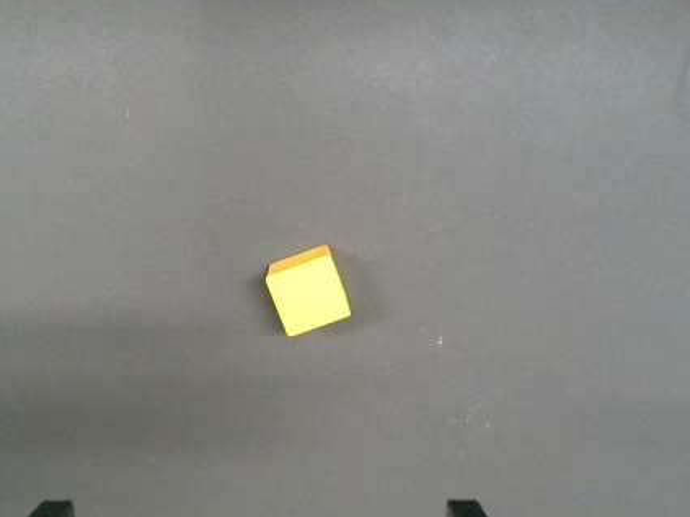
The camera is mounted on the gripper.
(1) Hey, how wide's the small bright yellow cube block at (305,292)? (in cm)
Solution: 5.4cm or so.
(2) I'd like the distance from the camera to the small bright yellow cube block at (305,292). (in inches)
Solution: 18.5in, roughly.
